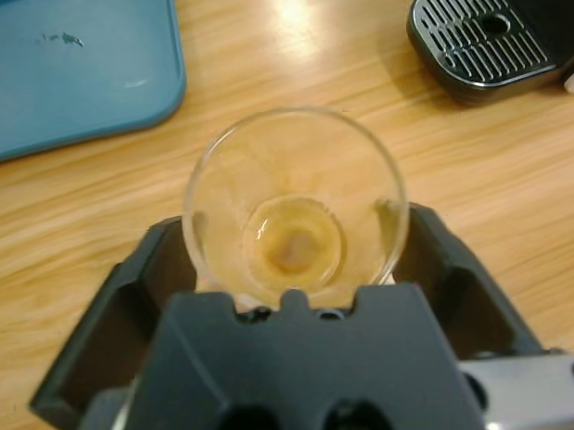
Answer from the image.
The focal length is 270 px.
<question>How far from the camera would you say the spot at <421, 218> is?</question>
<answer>about 97 millimeters</answer>
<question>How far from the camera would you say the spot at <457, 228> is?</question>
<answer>about 169 millimeters</answer>
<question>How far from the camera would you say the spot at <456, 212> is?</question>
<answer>about 172 millimeters</answer>
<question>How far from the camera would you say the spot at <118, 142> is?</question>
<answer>about 189 millimeters</answer>
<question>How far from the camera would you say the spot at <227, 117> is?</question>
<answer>about 193 millimeters</answer>
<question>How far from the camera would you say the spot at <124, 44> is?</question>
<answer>about 208 millimeters</answer>
